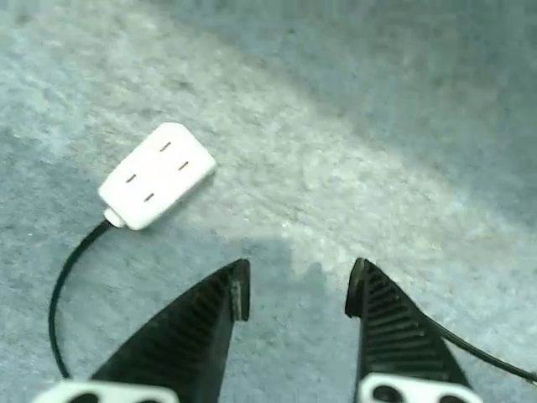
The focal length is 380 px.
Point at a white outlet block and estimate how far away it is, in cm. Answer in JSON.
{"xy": [157, 175], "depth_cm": 17.5}
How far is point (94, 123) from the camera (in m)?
0.185
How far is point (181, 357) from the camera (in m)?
0.085
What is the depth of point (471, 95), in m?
0.197
